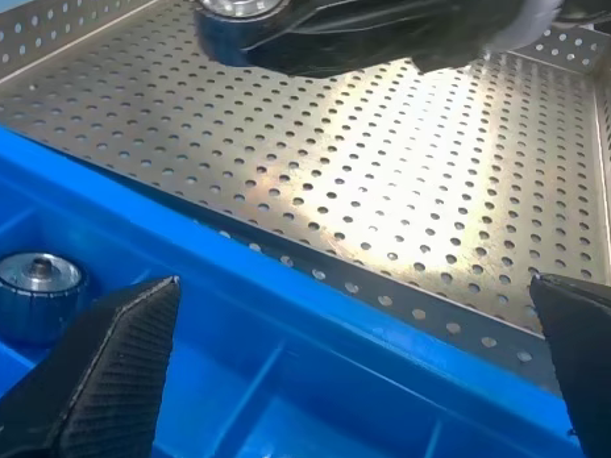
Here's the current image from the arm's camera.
- farther from lens, point x=605, y=163 or point x=200, y=238: point x=605, y=163
- farther from lens, point x=348, y=180 or point x=325, y=442: point x=348, y=180
- farther from lens, point x=231, y=15 or point x=557, y=263: point x=557, y=263
- Euclidean point x=605, y=163–point x=174, y=248: 13.4 inches
- point x=174, y=248 distance to camera: 6.9 inches
